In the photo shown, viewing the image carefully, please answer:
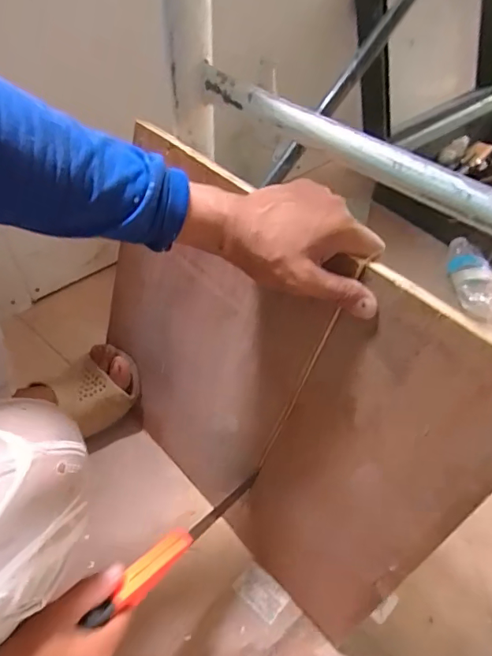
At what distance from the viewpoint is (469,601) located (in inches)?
20.54

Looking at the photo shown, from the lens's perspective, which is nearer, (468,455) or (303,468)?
(468,455)

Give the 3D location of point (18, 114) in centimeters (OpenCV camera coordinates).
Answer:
(-14.1, -12.9, 29.7)

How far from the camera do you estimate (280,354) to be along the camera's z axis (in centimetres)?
45.7

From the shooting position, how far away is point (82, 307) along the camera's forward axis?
2.737 feet

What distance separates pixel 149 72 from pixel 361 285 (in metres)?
0.397

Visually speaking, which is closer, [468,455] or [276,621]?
[468,455]

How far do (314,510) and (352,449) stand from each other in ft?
0.314

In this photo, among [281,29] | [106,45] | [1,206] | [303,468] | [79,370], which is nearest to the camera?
[1,206]

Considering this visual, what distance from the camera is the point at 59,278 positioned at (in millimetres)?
816

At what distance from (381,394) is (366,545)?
0.509ft

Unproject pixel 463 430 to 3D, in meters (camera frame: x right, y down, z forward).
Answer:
(0.160, 0.077, 0.343)

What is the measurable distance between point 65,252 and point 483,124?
97.8 cm

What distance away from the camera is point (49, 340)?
0.807 metres

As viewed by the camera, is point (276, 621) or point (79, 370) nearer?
point (276, 621)

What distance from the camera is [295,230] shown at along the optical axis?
1.181 feet

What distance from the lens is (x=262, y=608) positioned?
503 millimetres

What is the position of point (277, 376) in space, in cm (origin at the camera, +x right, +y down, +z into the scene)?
(3.1, 5.1, 46.4)

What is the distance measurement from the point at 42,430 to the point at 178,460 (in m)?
0.328

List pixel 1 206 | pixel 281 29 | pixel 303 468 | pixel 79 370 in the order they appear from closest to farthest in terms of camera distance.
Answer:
1. pixel 1 206
2. pixel 303 468
3. pixel 79 370
4. pixel 281 29

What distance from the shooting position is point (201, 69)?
46.6 cm

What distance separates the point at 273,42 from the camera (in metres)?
1.356

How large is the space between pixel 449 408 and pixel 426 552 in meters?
0.137
